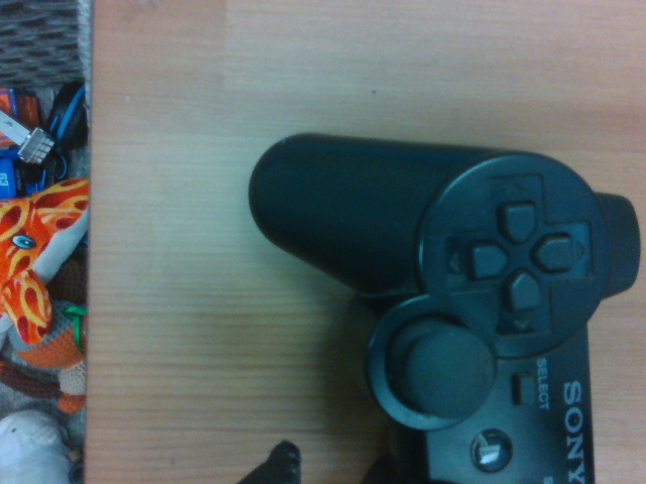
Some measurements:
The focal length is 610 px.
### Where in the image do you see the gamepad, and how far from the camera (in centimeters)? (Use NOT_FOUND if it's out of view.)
(444, 304), 13.0 centimeters

